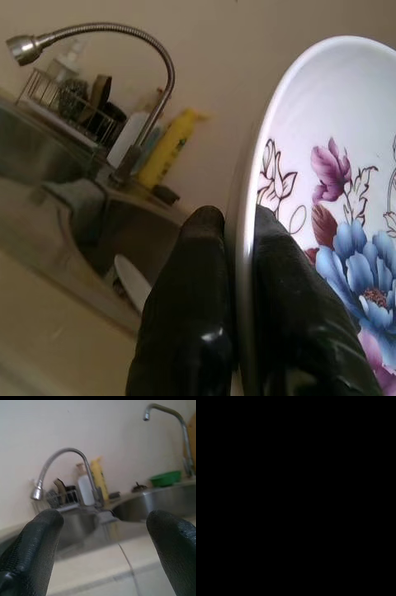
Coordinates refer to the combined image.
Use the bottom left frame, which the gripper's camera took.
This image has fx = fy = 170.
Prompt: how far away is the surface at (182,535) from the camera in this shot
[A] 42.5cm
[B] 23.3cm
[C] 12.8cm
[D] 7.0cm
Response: D

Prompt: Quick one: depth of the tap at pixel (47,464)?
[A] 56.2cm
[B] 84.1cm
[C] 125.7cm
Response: A

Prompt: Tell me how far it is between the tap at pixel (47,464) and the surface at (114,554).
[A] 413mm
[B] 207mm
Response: A

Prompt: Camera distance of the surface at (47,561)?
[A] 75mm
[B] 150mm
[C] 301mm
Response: A

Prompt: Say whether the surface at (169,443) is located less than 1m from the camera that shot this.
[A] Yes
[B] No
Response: A

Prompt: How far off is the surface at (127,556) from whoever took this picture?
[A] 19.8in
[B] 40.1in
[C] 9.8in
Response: C

